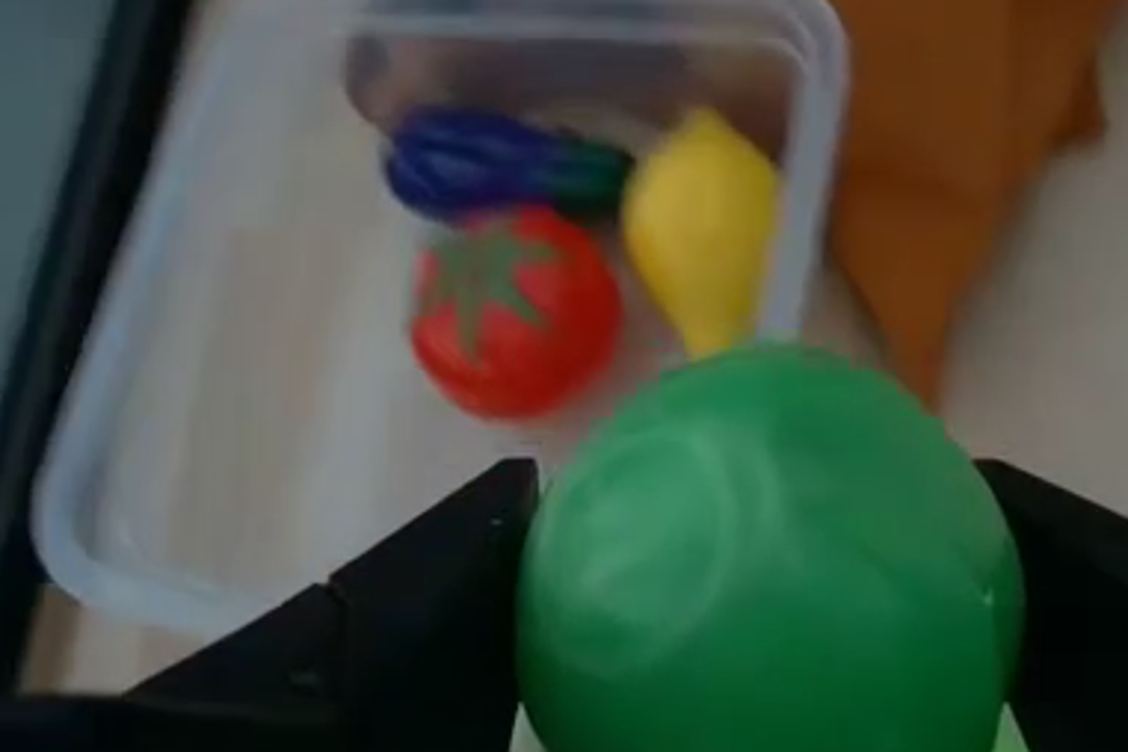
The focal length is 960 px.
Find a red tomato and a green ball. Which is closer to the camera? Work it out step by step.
Red tomato: pixel (516, 315), depth ≈ 22.7 cm
Green ball: pixel (771, 602), depth ≈ 7.0 cm
Depths: 7.0 < 22.7
Closer to the camera: green ball
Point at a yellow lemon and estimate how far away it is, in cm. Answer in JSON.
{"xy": [697, 223], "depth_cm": 23.0}
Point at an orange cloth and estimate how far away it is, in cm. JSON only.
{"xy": [957, 10], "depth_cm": 21.7}
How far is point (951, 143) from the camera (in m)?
0.215
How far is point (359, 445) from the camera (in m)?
0.283
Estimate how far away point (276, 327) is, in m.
0.304
